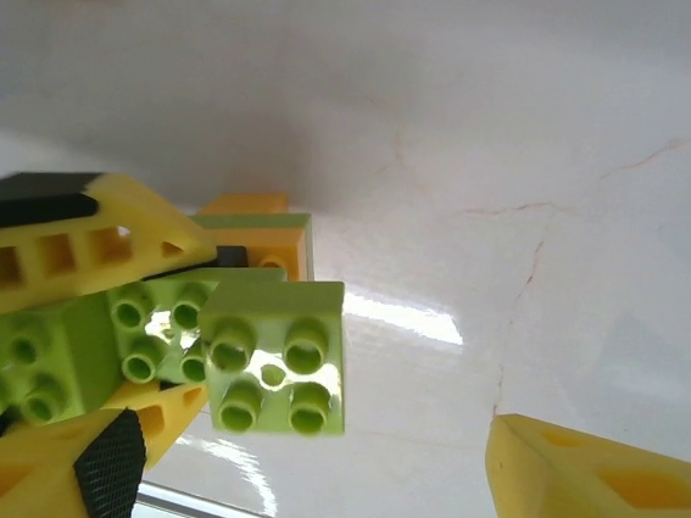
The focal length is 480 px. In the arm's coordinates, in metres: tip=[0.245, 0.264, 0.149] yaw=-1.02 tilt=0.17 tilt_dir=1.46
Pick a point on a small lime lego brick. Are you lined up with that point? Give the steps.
Small lime lego brick: at (272, 335)
Going straight down, the gripper lands at: (318, 402)
Error right in the image ~ -0.011 m
Error up in the image ~ 0.015 m
Image right, in the arm's axes = (cos(yaw), sin(yaw)) = (cos(-1.02), sin(-1.02)) = (0.523, -0.852)
Image up, in the arm's axes = (-sin(yaw), cos(yaw)) = (0.852, 0.523)
Move = error right * image right + error up * image up = -0.011 * (0.523, -0.852) + 0.015 * (0.852, 0.523) = (0.007, 0.017) m
Target = tip + move = (0.245, 0.264) + (0.007, 0.017) = (0.252, 0.281) m
Length of the move = sqrt(0.007**2 + 0.017**2) = 0.018 m
Lined up (within 0.02 m)? 0.018 < 0.02, so yes
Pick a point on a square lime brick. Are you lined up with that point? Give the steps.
Square lime brick: at (152, 311)
Going straight down, the gripper lands at: (318, 402)
Error right in the image ~ -0.047 m
Error up in the image ~ 0.008 m
Image right, in the arm's axes = (cos(yaw), sin(yaw)) = (cos(-1.02), sin(-1.02)) = (0.523, -0.852)
Image up, in the arm's axes = (-sin(yaw), cos(yaw)) = (0.852, 0.523)
Move = error right * image right + error up * image up = -0.047 * (0.523, -0.852) + 0.008 * (0.852, 0.523) = (-0.018, 0.044) m
Target = tip + move = (0.245, 0.264) + (-0.018, 0.044) = (0.227, 0.308) m
Length of the move = sqrt((-0.018)**2 + 0.044**2) = 0.048 m
Lined up (within 0.02 m)? 0.048 >= 0.02, so no
